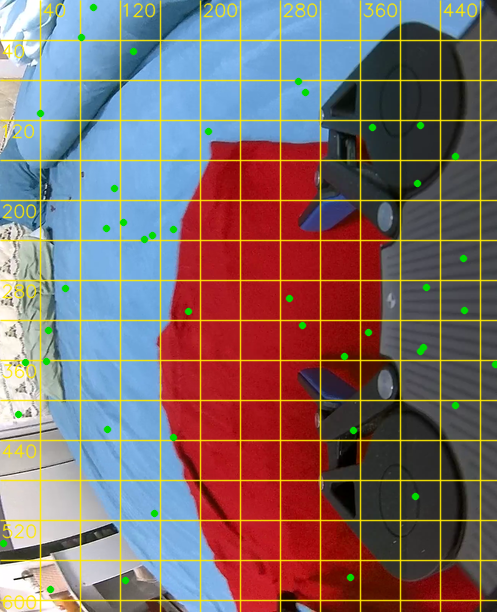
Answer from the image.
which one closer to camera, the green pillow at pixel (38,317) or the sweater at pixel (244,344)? The sweater
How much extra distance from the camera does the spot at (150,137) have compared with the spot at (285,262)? ~0.135 m
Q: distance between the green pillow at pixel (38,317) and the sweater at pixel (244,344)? ~0.934 m
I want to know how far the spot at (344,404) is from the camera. ~0.077 m
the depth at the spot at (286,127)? ~0.186 m
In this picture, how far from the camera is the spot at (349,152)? ~0.084 m
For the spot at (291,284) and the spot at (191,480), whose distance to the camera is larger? The spot at (191,480)
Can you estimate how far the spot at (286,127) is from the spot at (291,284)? ~0.121 m
